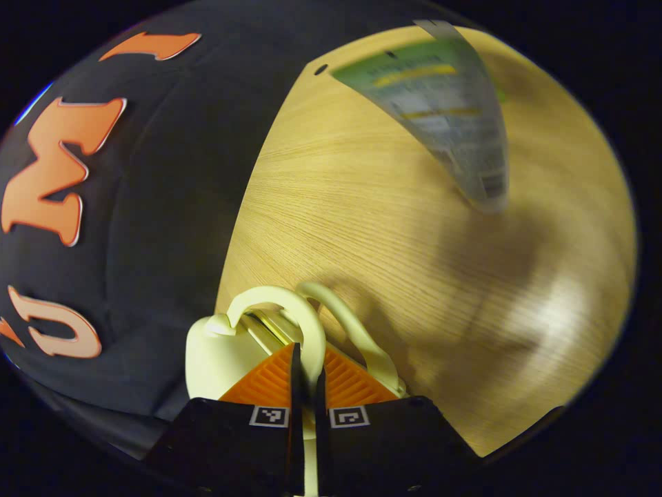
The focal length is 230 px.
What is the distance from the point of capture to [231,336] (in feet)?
0.57

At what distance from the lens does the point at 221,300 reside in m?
0.53

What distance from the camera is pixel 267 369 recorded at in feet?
0.33

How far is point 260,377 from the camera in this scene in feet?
0.30

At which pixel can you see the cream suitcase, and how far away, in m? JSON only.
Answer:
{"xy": [216, 348], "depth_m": 0.159}

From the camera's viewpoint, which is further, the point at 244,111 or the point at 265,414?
the point at 244,111

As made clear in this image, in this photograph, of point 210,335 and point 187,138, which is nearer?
point 210,335

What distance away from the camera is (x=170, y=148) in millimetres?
379

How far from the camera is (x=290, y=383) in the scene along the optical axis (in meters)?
0.09

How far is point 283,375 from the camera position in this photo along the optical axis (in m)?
0.10

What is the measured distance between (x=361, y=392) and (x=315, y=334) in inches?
1.98

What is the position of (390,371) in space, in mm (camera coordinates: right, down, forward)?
(48, 103, 138)

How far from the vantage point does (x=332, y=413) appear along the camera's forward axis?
0.06m

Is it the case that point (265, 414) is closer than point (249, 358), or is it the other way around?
point (265, 414)

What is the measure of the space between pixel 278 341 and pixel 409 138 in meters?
0.27

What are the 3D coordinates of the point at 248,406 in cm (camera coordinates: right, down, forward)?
(-3.0, 7.1, 6.1)

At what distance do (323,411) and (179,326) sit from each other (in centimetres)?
60.6

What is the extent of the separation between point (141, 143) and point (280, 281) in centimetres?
49.2
